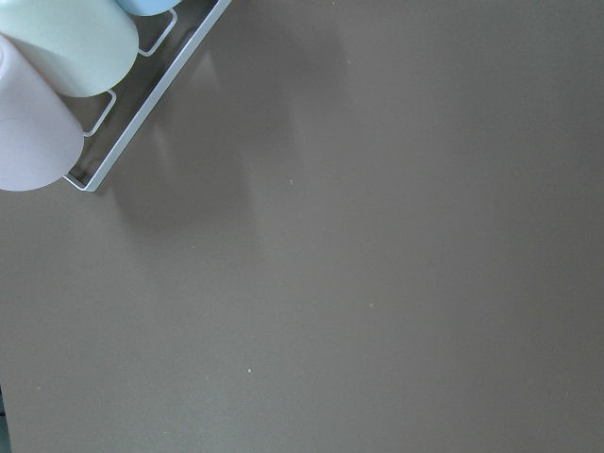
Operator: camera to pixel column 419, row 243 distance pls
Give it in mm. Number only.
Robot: 358
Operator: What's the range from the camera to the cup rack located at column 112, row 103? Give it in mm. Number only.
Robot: 382
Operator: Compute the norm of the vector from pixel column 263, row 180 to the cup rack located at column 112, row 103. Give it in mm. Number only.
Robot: 149
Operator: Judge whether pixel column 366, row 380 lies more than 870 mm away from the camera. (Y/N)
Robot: N
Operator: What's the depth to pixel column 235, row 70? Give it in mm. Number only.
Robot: 377
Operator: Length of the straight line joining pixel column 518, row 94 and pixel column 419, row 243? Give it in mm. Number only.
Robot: 143
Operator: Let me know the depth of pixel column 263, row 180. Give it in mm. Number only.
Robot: 373
